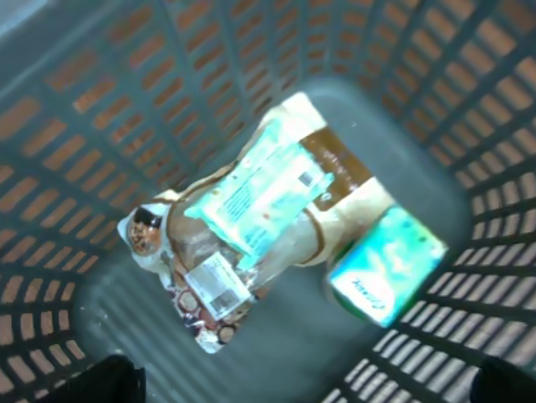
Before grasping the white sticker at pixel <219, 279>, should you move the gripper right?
no
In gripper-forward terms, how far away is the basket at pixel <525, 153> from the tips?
0.24 m more.
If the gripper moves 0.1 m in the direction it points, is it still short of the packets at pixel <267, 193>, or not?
yes
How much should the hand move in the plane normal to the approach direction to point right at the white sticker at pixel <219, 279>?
The gripper should go 0.07 m to the left and 0.12 m down.
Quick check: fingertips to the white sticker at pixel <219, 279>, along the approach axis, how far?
Still 0.24 m.
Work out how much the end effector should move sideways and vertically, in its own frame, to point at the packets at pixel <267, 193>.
In the gripper's frame, pointing the fingers straight at the packets at pixel <267, 193> calls for a shift of 0.02 m to the left and 0.06 m down.
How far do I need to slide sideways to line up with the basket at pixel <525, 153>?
0.17 m to the right, approximately.
